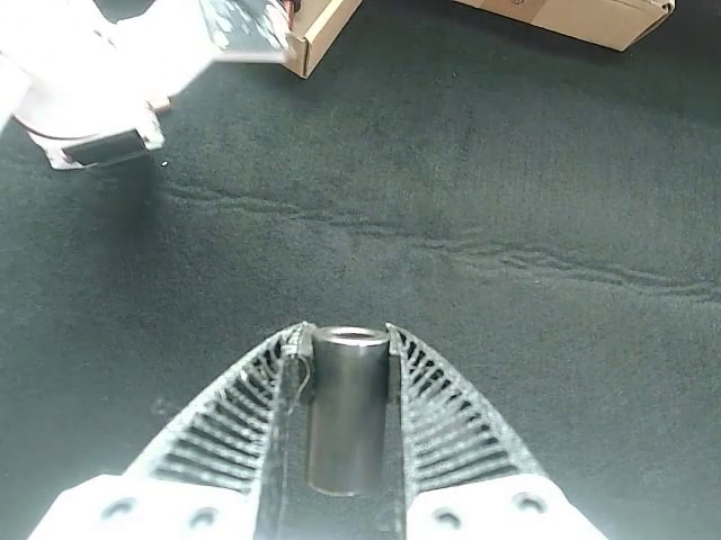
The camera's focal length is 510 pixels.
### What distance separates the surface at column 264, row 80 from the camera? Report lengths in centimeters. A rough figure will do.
36 cm

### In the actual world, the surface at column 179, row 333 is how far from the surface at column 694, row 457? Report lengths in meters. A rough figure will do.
0.34 m

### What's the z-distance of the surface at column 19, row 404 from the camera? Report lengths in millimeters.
282 mm

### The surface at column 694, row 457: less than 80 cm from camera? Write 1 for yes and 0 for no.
1

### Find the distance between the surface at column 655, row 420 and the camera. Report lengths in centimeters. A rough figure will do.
34 cm

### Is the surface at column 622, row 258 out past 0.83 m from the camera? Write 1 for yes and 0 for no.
0

